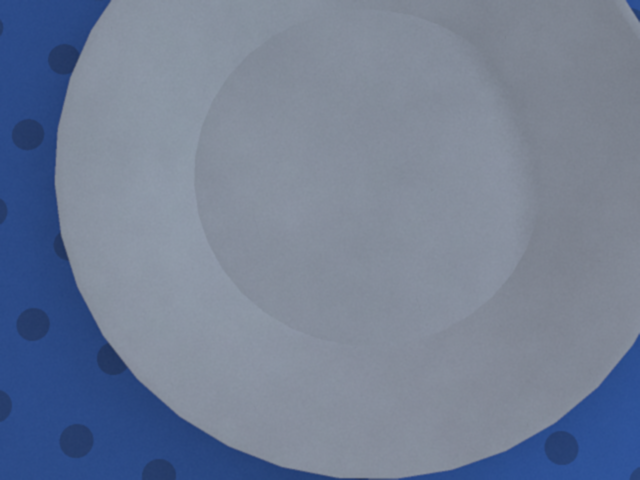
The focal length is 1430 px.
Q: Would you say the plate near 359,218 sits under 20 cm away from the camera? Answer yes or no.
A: No.
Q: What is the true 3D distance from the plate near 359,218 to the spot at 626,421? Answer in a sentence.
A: The distance is about 11 cm.
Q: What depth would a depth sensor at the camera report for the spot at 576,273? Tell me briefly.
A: Close to 48 cm.
